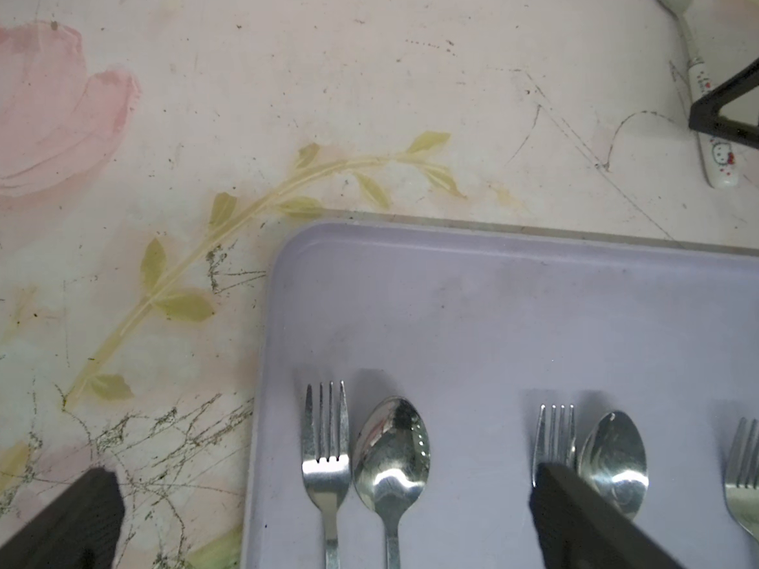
By how much should the gripper move forward to bring its tips level with the matching fork seen at (x=323, y=427)? Tell me briefly.

Looks like 0.091 metres.

how far is the spoon seen at (x=392, y=443) in front of gripper along the direction its pointing
Tell me briefly.

Estimated 0.077 metres.

Is the spoon seen at (x=392, y=443) leftward or rightward of the gripper? Tell me briefly.

It's right for the spoon seen at (x=392, y=443).

